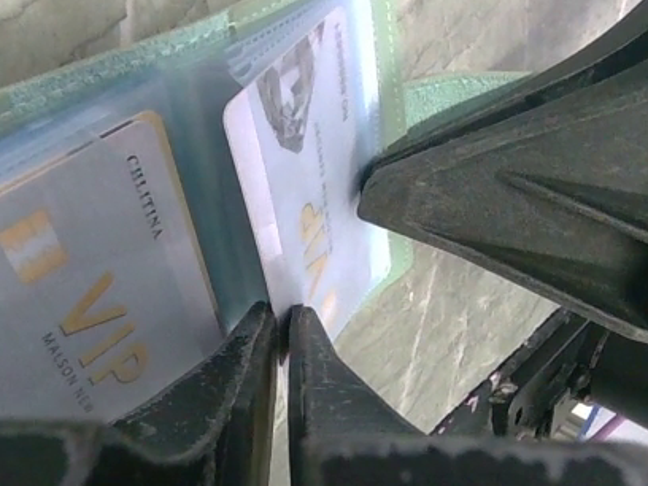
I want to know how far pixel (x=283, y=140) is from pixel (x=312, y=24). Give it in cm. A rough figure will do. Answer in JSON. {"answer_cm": 3}
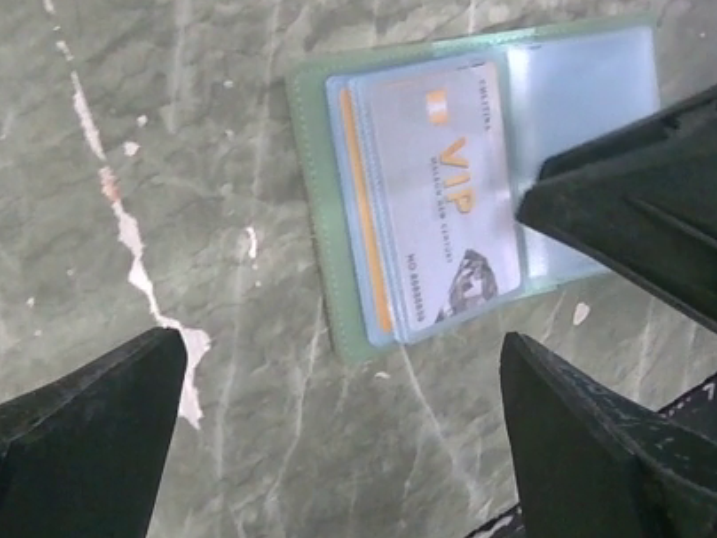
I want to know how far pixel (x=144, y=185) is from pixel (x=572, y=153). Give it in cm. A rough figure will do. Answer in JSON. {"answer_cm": 15}
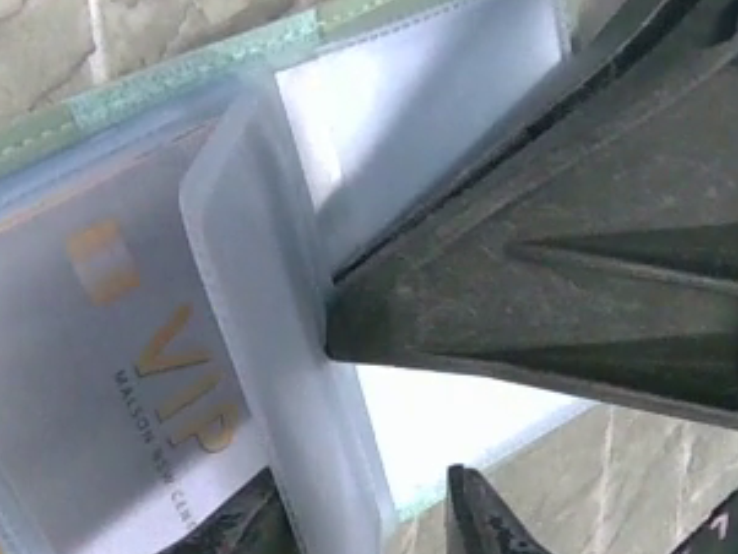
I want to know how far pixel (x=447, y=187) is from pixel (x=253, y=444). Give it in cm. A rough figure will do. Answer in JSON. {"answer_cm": 6}
